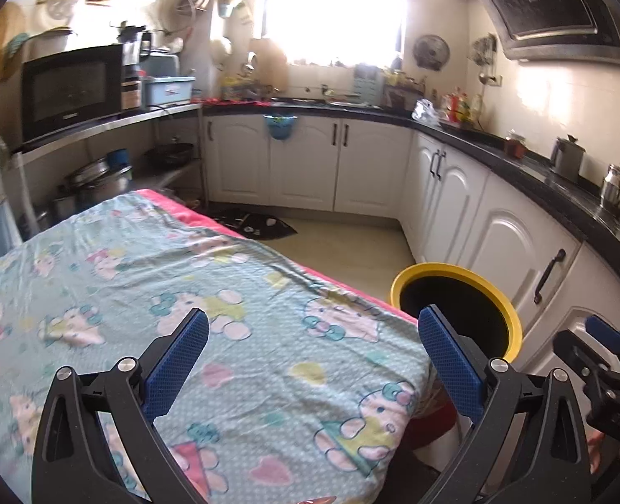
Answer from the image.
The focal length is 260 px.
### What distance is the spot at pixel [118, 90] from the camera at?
54.0 centimeters

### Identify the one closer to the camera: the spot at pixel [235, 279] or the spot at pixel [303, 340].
the spot at pixel [303, 340]

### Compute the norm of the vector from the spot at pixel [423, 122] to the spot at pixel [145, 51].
143.1 centimeters

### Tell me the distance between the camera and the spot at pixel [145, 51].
69.0 centimeters

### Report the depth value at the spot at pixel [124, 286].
30.4 centimeters

